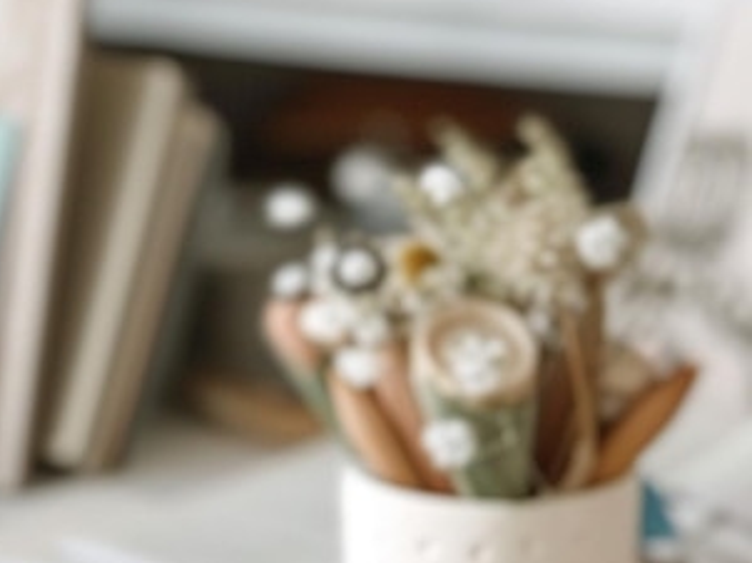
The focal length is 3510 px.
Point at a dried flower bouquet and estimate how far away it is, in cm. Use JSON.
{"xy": [474, 327], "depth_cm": 100.8}
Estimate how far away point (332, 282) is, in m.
1.03
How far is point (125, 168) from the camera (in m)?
1.38
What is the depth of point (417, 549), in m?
1.04
